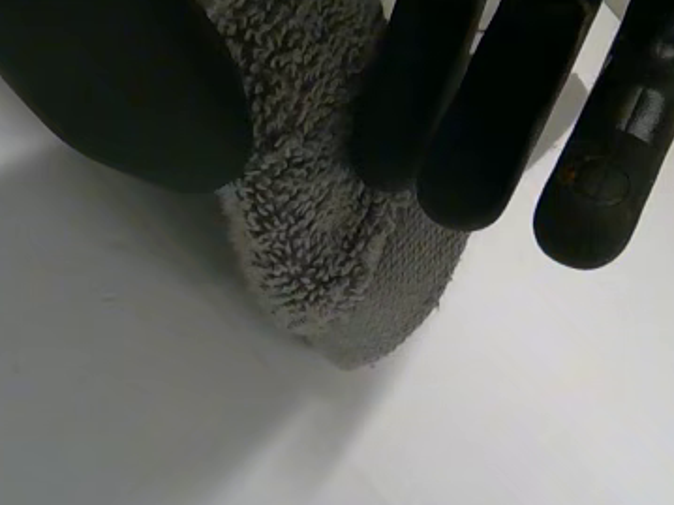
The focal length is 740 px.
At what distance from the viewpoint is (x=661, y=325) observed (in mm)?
337

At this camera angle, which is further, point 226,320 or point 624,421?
point 624,421

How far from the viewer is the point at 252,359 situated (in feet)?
0.60

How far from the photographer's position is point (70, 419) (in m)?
0.15

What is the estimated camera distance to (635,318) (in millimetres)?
324

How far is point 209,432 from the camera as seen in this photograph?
6.52 inches

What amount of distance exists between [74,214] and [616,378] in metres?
0.21

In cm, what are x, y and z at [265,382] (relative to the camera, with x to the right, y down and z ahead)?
(-1.7, 3.2, 18.2)

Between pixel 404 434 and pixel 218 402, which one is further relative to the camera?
pixel 404 434

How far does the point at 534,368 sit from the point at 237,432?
0.408 feet

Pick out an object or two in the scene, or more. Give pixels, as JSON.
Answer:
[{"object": "grey towel", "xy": [327, 244]}]

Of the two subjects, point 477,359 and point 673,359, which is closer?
point 477,359

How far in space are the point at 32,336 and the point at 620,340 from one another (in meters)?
0.24

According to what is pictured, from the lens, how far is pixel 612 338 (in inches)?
11.85

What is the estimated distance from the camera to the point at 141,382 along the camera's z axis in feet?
0.53

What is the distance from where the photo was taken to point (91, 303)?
6.51 inches

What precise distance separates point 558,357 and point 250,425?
13.8 cm

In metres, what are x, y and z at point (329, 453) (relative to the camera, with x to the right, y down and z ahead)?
(-0.002, 0.049, 0.183)
